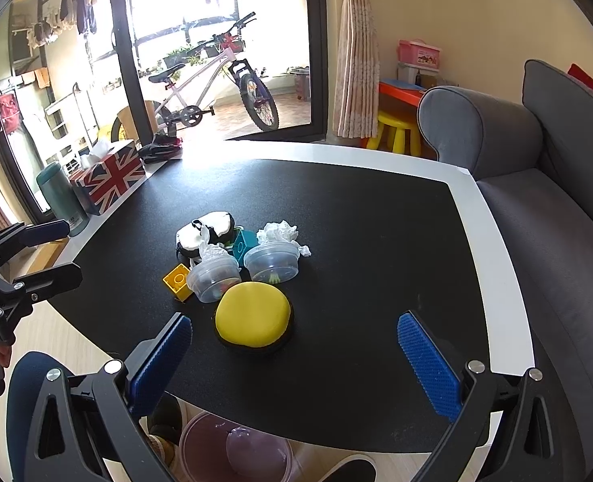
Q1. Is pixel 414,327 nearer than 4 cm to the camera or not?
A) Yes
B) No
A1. B) No

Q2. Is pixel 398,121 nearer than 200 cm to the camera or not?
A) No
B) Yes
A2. B) Yes

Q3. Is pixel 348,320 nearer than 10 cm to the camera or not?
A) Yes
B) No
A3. B) No

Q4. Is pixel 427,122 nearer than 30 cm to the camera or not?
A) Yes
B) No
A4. B) No

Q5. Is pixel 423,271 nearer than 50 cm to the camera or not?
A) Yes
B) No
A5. A) Yes

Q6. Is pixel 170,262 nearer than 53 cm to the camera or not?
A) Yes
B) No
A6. A) Yes

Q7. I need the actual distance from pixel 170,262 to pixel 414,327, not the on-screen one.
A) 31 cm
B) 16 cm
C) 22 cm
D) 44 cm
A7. A) 31 cm

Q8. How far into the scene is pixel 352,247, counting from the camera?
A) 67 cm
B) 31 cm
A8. B) 31 cm

